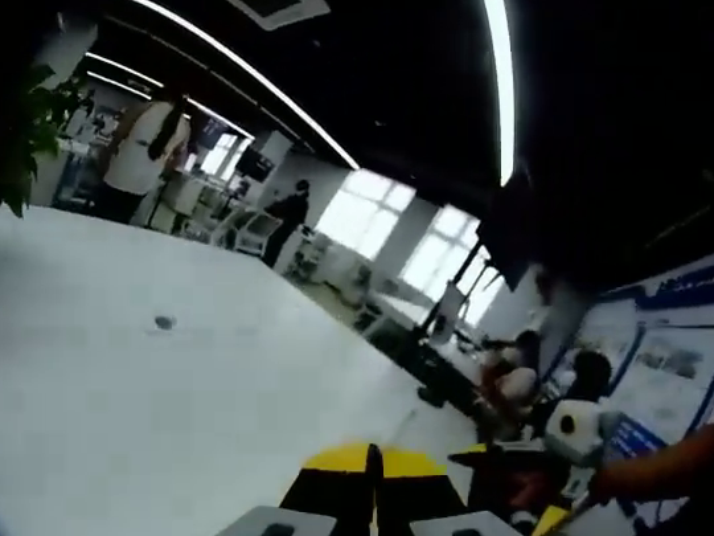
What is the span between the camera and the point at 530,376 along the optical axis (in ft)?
4.366

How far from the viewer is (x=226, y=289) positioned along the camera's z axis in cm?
70.5

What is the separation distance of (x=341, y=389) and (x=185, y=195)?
4.189m

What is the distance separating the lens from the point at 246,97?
4126 mm

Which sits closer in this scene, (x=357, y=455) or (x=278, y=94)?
(x=357, y=455)

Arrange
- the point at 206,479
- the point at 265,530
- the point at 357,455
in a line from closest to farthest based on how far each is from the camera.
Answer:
the point at 265,530
the point at 357,455
the point at 206,479

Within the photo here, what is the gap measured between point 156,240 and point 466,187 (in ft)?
13.070

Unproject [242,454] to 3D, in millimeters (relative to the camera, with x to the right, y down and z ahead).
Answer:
(-143, 215, 259)

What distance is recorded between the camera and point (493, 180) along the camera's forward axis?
10.885ft

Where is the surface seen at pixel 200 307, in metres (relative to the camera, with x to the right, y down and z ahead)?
(-0.340, 0.074, 0.532)

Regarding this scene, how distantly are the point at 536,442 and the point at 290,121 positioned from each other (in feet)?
18.321

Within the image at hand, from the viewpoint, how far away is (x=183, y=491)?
0.164 m

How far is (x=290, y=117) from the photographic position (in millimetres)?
4556

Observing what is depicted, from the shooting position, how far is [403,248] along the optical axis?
179.86 inches

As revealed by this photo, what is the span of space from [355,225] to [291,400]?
4653 millimetres

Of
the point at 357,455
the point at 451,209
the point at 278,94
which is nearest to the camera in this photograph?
the point at 357,455

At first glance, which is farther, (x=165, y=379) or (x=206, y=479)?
(x=165, y=379)

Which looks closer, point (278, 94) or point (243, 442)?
point (243, 442)

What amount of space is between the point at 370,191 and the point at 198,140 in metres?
3.198

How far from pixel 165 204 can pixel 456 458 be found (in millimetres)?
4450

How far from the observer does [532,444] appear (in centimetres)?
24.1

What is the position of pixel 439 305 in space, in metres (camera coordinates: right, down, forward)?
(0.302, 0.132, 0.985)

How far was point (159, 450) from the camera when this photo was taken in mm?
191
